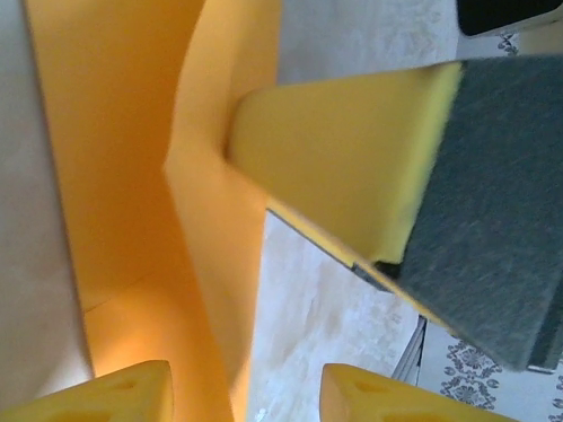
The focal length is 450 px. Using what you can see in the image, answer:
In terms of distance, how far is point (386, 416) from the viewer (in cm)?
7.1

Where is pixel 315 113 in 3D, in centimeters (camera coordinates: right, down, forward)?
(0.6, -1.7, 7.8)

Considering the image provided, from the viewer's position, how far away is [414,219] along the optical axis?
0.072m

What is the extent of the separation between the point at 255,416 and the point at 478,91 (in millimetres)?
159

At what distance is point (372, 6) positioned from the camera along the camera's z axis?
0.236 m

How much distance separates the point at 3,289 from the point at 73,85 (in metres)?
0.041

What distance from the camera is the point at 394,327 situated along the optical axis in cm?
44.1

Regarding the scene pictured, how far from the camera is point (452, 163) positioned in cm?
7.2

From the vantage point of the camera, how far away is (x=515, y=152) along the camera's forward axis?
0.075 metres

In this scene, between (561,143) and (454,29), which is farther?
(454,29)

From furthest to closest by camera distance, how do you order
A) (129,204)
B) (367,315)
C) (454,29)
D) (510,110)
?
(454,29) → (367,315) → (129,204) → (510,110)

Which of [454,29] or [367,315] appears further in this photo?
[454,29]

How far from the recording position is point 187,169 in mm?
107

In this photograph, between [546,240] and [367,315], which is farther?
[367,315]

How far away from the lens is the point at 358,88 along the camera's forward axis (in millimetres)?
75

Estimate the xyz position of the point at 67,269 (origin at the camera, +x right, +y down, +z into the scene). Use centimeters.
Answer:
(-4.5, 1.2, 8.9)

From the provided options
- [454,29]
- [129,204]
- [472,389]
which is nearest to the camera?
[129,204]

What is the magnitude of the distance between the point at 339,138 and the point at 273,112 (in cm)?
1.4

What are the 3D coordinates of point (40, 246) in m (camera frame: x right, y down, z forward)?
(-0.047, 0.007, 0.082)

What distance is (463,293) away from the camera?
0.251 feet

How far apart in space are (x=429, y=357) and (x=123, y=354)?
2.083 ft

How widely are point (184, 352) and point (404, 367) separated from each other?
487mm

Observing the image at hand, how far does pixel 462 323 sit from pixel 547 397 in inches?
25.61
